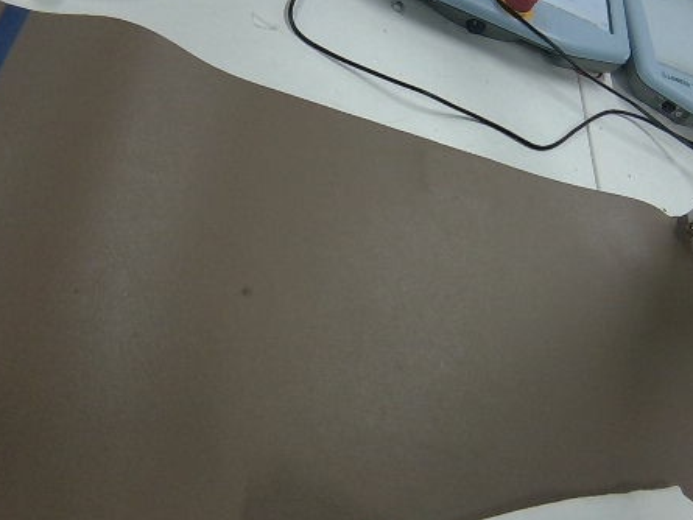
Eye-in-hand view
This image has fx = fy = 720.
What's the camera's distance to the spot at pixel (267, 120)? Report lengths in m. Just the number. 0.344
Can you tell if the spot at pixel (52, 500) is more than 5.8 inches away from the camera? Yes
